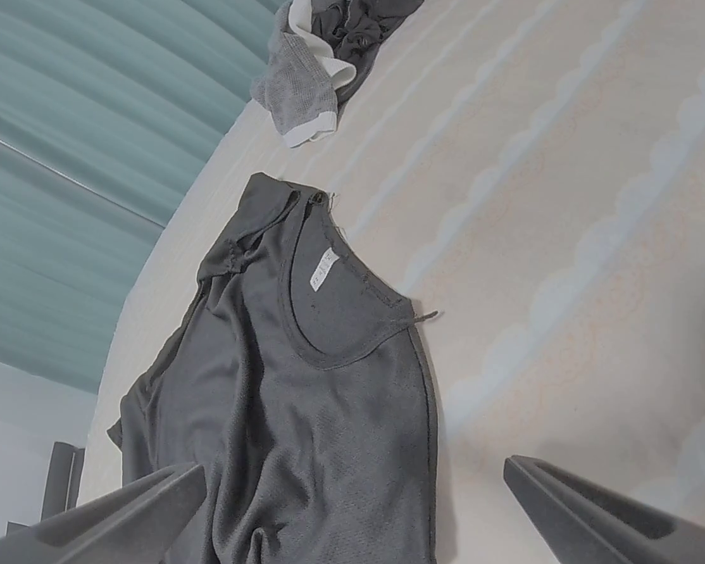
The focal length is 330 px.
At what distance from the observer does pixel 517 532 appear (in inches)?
3.59

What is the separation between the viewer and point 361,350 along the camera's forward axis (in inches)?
7.15

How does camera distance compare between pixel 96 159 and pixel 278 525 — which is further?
pixel 96 159

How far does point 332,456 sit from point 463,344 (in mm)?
90

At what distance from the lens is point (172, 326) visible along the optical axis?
0.502m

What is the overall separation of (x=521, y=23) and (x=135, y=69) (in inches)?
64.84

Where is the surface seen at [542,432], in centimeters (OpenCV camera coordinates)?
(7.0, 5.4, 10.2)

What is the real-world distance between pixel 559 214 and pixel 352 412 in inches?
5.53

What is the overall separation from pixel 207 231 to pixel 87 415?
2.483m

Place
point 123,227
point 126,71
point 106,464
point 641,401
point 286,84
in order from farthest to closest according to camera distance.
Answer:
point 123,227, point 126,71, point 106,464, point 286,84, point 641,401

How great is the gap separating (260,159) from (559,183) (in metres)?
0.503

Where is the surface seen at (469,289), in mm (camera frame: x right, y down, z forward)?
(56, 3, 153)

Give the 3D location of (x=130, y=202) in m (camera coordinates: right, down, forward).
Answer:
(-1.166, -0.434, 1.503)

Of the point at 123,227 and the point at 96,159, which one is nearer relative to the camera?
the point at 96,159

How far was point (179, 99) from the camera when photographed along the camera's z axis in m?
1.320

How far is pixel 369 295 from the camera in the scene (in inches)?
7.82

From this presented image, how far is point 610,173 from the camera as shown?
0.122m

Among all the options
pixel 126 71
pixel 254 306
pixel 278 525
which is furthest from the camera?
pixel 126 71

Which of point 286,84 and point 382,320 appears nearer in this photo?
point 382,320

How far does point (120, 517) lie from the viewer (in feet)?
0.164

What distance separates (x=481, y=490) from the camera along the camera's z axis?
10.8cm

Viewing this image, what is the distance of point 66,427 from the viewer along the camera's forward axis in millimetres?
1763

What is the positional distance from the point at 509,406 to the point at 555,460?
0.027 m
